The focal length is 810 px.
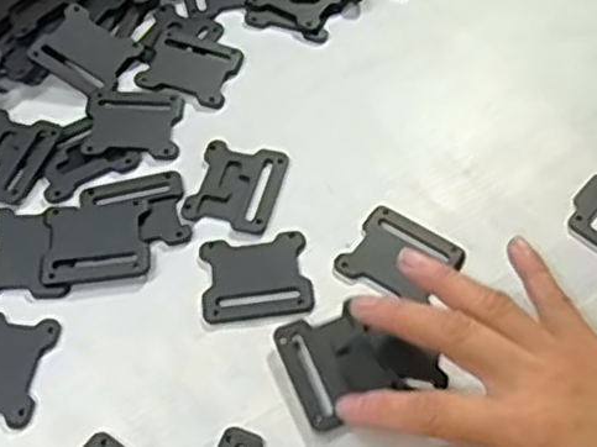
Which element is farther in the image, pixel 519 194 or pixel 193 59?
pixel 193 59

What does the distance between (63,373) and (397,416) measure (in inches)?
5.94

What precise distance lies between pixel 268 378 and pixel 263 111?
0.156m

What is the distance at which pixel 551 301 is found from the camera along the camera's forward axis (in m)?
0.344

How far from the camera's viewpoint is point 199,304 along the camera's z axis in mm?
379

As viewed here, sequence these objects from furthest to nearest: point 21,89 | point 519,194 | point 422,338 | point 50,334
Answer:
point 21,89
point 519,194
point 50,334
point 422,338

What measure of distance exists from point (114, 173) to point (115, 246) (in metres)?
0.048

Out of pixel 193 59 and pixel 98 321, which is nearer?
pixel 98 321

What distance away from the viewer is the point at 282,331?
36.5cm

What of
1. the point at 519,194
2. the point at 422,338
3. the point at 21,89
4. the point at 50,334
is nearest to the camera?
the point at 422,338

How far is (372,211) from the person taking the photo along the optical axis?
1.321ft

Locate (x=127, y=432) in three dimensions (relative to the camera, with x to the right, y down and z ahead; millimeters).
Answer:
(-72, 89, 346)

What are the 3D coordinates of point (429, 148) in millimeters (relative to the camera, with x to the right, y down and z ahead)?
(70, -40, 431)

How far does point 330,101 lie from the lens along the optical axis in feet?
1.482

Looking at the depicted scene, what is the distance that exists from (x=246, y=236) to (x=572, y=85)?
0.207 m

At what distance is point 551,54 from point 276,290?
222mm

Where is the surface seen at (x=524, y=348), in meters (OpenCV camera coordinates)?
(0.090, 0.050, 0.316)

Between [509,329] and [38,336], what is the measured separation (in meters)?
0.210

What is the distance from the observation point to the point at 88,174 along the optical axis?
16.62 inches

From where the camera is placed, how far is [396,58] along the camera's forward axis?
1.548ft

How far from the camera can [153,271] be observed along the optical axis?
390 mm

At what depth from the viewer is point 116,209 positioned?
0.407 metres

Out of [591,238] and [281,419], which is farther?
[591,238]
